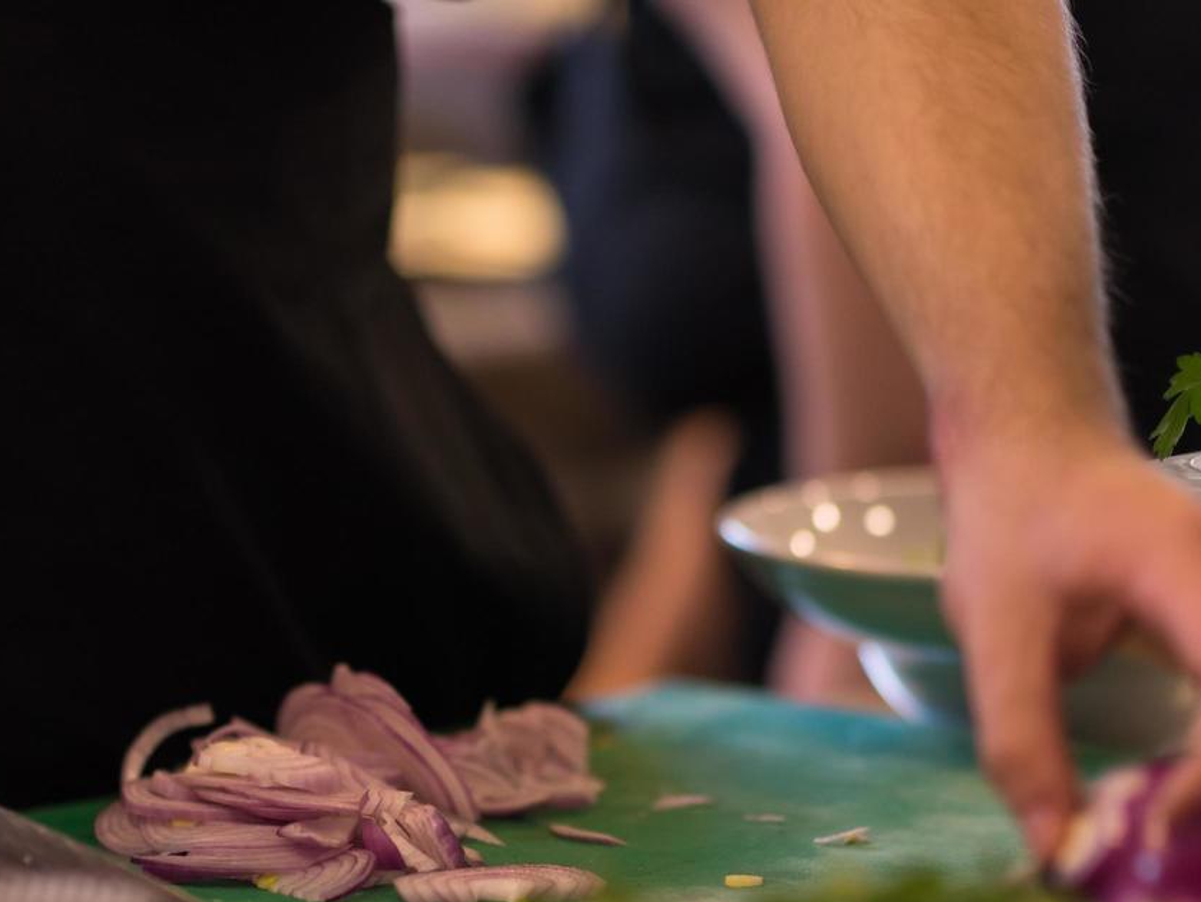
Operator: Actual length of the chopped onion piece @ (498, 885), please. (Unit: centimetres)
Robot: Probably 5.9 centimetres.
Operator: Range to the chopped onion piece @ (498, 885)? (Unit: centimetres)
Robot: Close to 115.5 centimetres.
